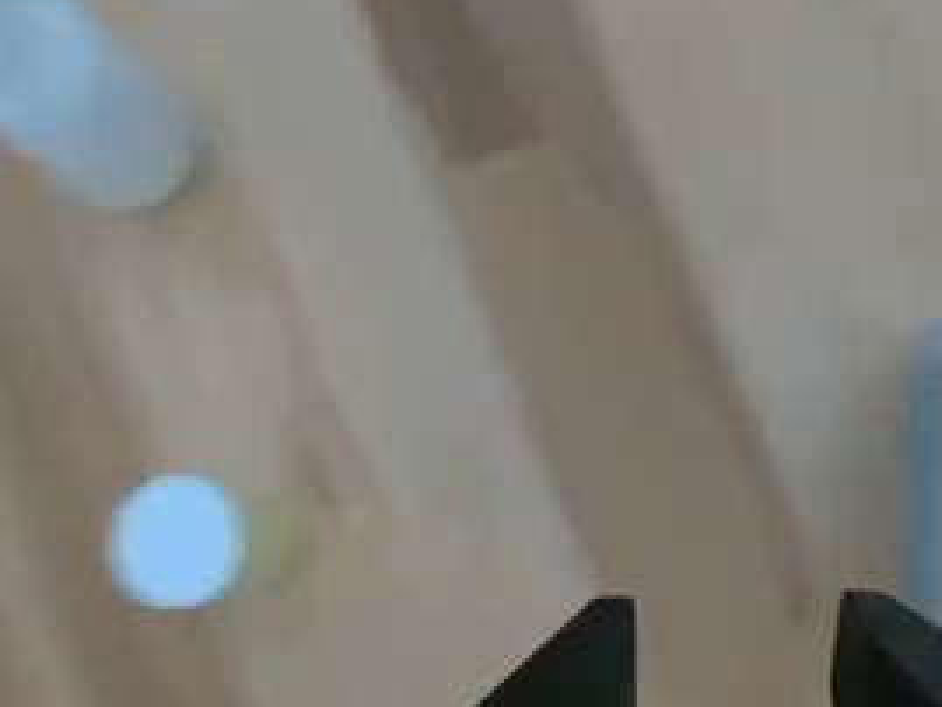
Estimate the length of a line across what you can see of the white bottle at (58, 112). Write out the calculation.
Physical span: about 3.3 cm
Edges: (18, 152), (125, 46)
Apparent span = sqrt((125 - 18)^2 + (152 - 46)^2) = 151 px
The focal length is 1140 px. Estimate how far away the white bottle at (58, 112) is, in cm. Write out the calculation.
Distance from the camera = focal length * physical span / apparent span = 1140 * 3.3 / 151 = 24.9 cm
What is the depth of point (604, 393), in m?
0.30
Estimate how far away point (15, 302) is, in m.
0.29
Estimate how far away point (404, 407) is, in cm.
29.4
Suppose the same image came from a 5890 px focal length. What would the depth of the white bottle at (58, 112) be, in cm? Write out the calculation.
Distance from the camera = focal length * physical span / apparent span = 5890 * 3.3 / 151 = 128.7 cm
